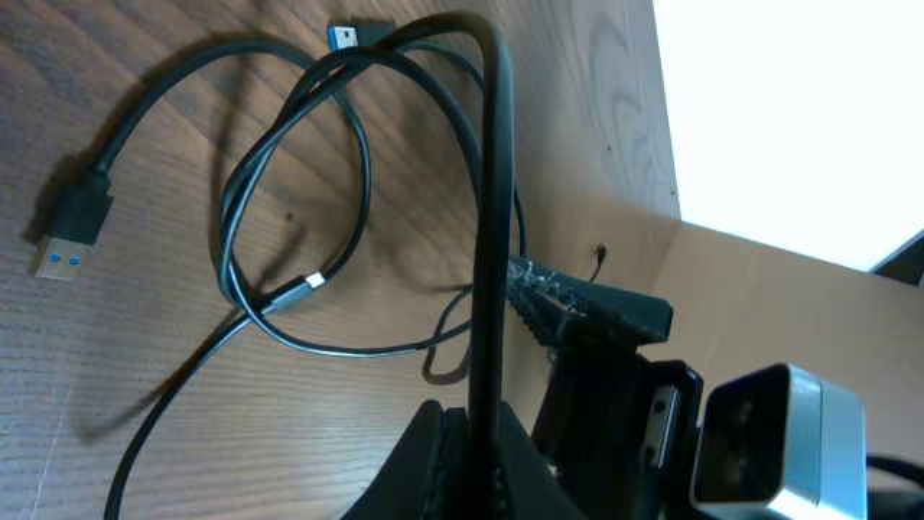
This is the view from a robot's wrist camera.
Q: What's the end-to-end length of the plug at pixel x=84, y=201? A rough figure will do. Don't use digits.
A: Four centimetres
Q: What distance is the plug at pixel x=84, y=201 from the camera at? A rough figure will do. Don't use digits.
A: Fifteen centimetres
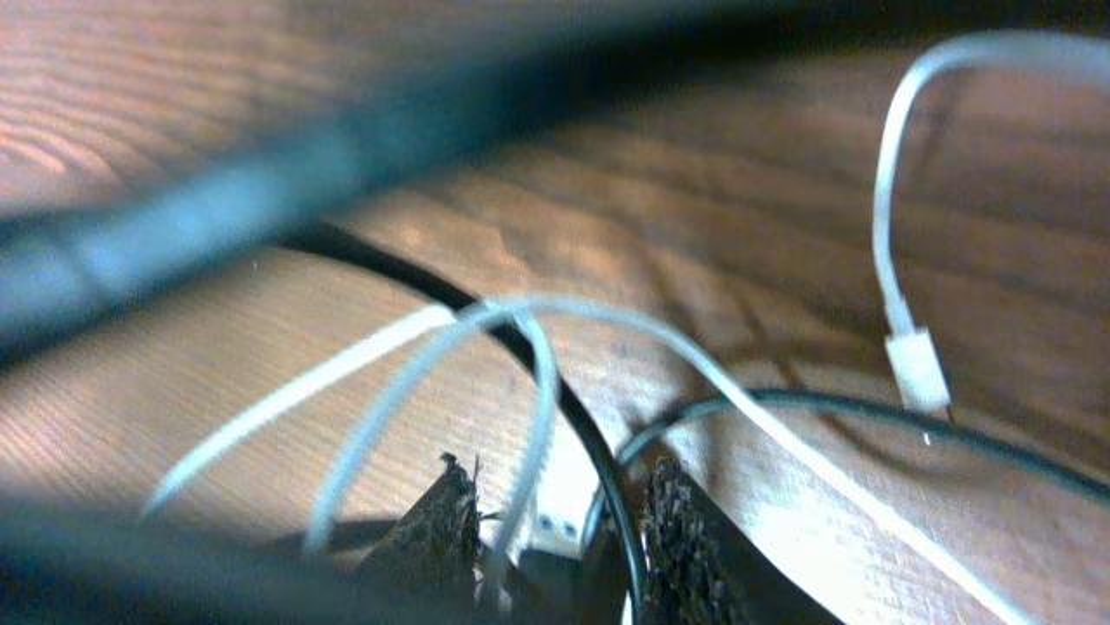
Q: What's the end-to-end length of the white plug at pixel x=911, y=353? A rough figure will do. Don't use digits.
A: Two centimetres
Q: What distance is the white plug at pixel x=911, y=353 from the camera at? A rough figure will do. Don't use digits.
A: Thirteen centimetres
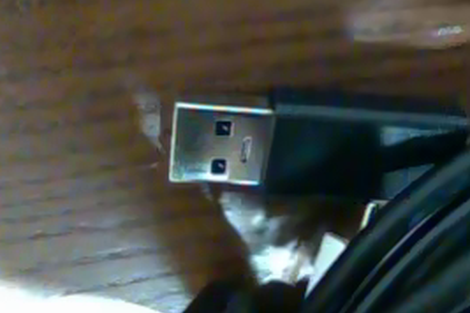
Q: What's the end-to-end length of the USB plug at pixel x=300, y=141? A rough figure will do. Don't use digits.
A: Four centimetres
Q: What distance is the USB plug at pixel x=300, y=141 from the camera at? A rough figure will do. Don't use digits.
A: Eight centimetres
